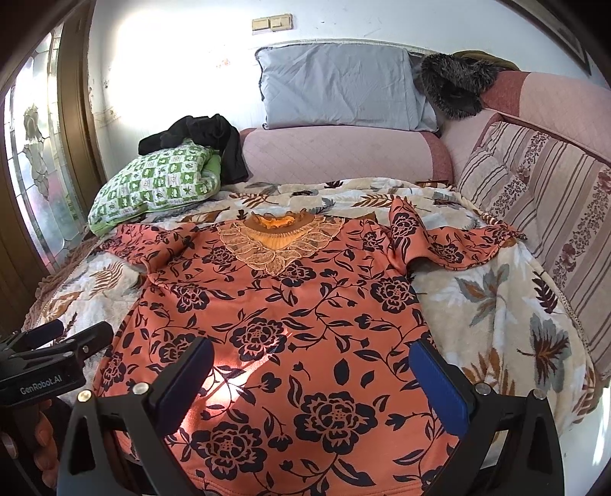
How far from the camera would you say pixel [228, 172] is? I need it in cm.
68.4 cm from the camera.

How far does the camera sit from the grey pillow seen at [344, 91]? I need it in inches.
It's roughly 25.2 in from the lens.

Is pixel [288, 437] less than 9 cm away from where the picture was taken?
nope

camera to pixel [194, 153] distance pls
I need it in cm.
Depth: 61.4 cm.

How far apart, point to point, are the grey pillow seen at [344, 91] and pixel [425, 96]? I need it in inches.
I get 13.2 in.

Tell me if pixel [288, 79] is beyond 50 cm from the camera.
yep

